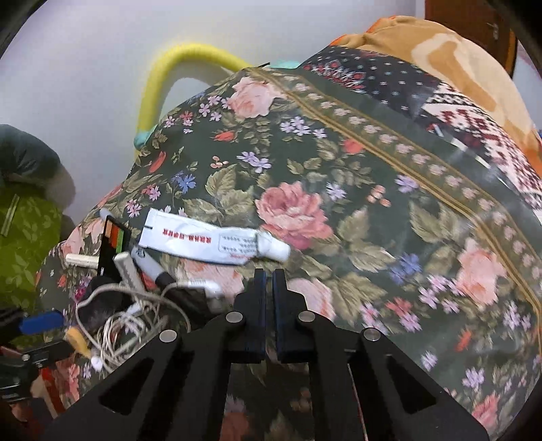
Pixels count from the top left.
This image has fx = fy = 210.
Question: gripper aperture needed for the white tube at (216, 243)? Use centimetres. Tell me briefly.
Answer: 2.5 cm, roughly.

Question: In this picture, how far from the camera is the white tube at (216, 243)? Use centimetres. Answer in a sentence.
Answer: The depth is 13.7 cm.

